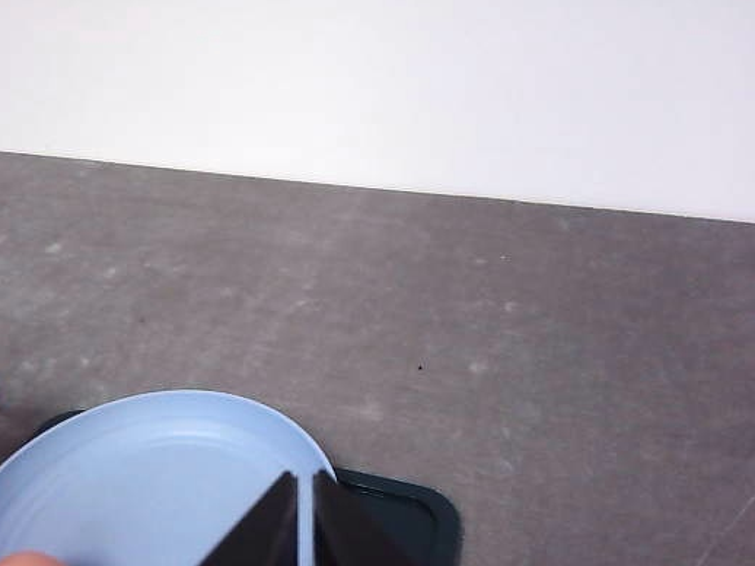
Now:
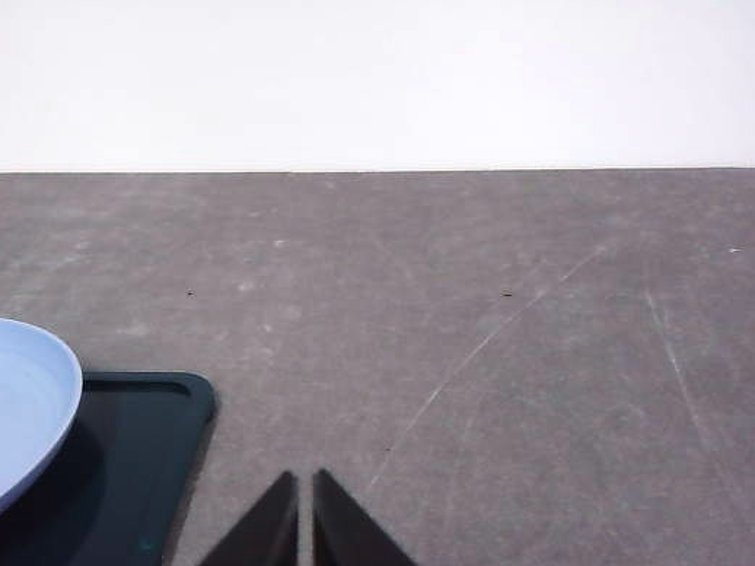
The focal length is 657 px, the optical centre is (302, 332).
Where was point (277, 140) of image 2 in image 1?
[508, 167]
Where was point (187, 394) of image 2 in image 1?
[433, 520]
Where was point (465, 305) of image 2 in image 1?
[732, 435]
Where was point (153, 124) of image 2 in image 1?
[379, 141]
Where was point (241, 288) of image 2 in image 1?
[473, 368]
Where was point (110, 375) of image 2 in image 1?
[354, 476]
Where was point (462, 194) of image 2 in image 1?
[722, 258]
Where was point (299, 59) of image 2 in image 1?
[551, 86]
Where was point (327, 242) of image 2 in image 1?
[564, 314]
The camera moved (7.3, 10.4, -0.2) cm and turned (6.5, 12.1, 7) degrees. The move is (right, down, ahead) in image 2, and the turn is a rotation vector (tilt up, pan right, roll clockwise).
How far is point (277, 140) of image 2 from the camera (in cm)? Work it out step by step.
Same point in image 1: (508, 167)
Lens distortion: small
Without the rotation = (508, 167) rotated by (-6.5, -12.1, -7) degrees = (345, 235)
Parallax in y = 235 - 140 = 95 px
Pixels from centre = 235 - 332 = -97 px
Depth = (focal length * move down - pixels from centre * move ahead) / parallax = (657 * 10.4 - (-97) * (-0.2)) / 95 = (6832.8 - 19.4) / 95 = 6813.4 / 95 = 71.7 cm
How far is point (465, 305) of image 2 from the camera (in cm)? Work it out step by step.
Same point in image 1: (732, 435)
Lens distortion: small
Without the rotation = (732, 435) rotated by (-6.5, -12.1, -7) degrees = (574, 457)
Parallax in y = 457 - 305 = 152 px
Pixels from centre = 457 - 332 = 125 px
Depth = (focal length * move down - pixels from centre * move ahead) / parallax = (657 * 10.4 - 125 * (-0.2)) / 152 = (6832.8 - (-25)) / 152 = 6857.8 / 152 = 45.1 cm
